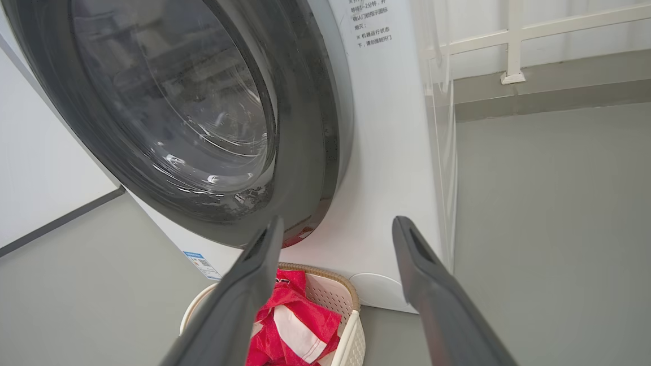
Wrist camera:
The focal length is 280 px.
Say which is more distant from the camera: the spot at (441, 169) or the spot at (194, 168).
the spot at (194, 168)
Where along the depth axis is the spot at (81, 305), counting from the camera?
830 mm
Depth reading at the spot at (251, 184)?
394 mm
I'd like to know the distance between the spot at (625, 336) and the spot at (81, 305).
1273 mm
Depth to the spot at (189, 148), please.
477 mm
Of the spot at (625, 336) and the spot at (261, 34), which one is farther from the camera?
the spot at (625, 336)
